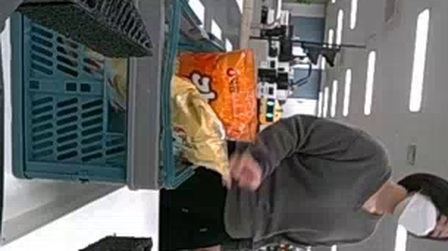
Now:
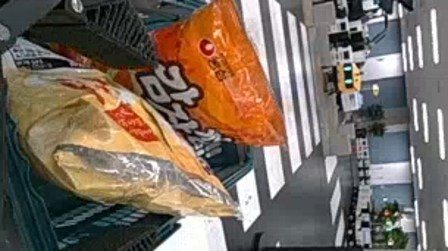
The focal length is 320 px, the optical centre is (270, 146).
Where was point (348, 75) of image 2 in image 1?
[270, 109]
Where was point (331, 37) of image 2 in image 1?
[260, 71]
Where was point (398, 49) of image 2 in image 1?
[316, 96]
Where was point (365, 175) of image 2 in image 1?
hidden
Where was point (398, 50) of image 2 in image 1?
[316, 97]
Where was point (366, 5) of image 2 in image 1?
[295, 50]
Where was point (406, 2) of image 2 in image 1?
[329, 57]
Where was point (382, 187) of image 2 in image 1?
hidden
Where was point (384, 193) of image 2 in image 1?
hidden
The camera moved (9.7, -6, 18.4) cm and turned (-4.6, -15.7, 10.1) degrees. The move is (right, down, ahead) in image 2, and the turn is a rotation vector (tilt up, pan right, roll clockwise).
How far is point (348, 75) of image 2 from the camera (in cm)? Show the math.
Same point in image 1: (270, 109)
Lens distortion: small
Without the rotation = (270, 109) rotated by (4.6, 15.7, -10.1) degrees = (351, 73)
Parallax in x = 351 - 348 = 3 px, too small to triangulate
Depth by eye ≈ 656.6 cm
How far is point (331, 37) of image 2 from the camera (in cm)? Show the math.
Same point in image 1: (260, 71)
Lens distortion: small
Without the rotation = (260, 71) rotated by (4.6, 15.7, -10.1) degrees = (333, 36)
Parallax in x = 333 - 331 = 2 px, too small to triangulate
Depth by eye ≈ 829.7 cm
